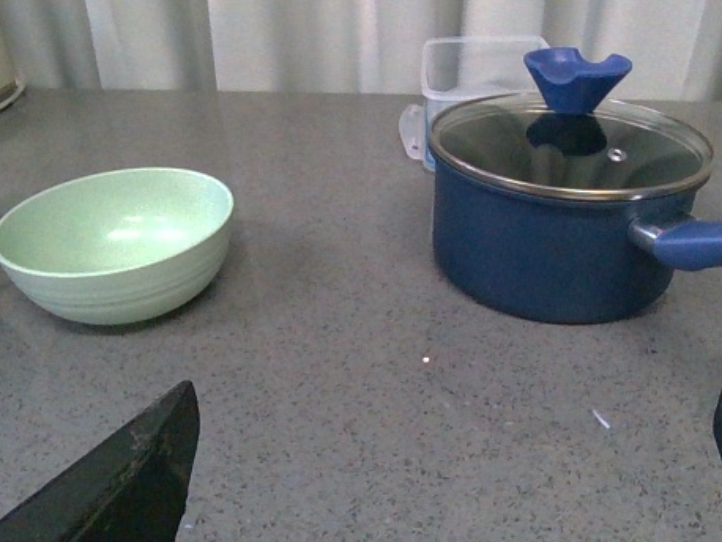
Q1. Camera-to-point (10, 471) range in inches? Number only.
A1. 11.4

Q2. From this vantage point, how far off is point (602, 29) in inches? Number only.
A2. 27.7

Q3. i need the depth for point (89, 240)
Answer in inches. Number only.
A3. 16.7

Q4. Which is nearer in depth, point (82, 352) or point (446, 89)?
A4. point (82, 352)

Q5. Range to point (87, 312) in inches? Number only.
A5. 13.6

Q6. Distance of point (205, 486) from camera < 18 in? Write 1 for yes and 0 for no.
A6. 1

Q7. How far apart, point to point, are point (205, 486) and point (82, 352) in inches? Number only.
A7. 5.1

